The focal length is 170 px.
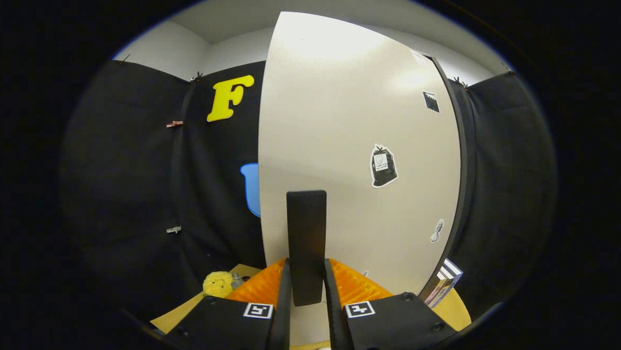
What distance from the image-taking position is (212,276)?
1.592 ft

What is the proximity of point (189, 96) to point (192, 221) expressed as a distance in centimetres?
82.1

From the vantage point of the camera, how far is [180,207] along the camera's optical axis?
731 millimetres

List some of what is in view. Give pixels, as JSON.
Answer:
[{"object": "cabinet door", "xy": [348, 148]}]

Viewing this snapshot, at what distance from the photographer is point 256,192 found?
72.1 cm

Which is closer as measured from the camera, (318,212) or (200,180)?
(318,212)

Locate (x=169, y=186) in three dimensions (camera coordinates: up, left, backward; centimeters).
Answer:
(-5.3, 74.7, -68.4)

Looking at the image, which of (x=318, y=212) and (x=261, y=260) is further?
(x=261, y=260)

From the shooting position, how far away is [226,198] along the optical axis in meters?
0.733

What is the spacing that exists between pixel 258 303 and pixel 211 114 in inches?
36.55

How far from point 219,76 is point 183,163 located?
58.8 centimetres

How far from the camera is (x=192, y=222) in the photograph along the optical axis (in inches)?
29.08

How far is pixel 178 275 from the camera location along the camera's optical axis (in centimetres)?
59.6

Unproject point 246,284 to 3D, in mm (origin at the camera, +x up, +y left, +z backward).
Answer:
(-84, 44, -88)

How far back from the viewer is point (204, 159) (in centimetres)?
73.7

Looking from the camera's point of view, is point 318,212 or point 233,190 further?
point 233,190

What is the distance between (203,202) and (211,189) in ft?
0.312

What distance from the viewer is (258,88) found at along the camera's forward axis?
0.702 metres
